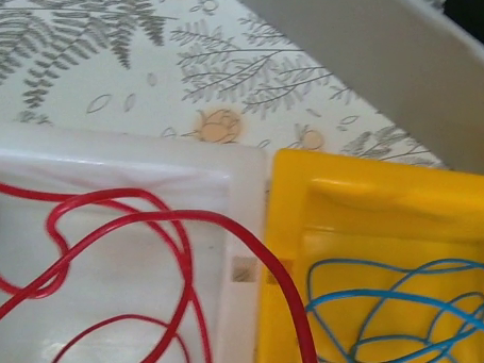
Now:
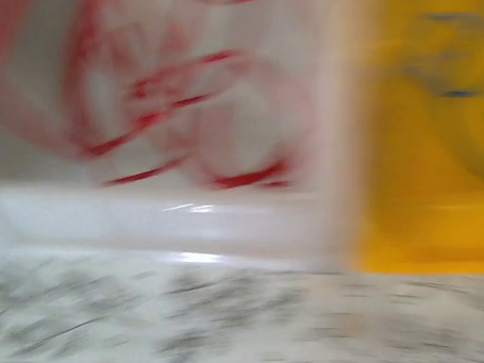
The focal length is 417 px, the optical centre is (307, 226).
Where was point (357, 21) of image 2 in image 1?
out of view
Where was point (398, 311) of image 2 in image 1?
out of view
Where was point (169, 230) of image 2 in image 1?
out of view
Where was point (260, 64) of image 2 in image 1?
out of view
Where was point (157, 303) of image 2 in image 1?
out of view
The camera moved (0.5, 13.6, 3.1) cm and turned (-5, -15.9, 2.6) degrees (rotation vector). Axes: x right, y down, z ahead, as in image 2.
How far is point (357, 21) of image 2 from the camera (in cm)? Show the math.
In image 1: out of view, so can't triangulate
Depth ≈ 15.0 cm
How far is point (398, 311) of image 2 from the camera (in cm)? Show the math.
In image 1: out of view, so can't triangulate
Depth ≈ 14.6 cm
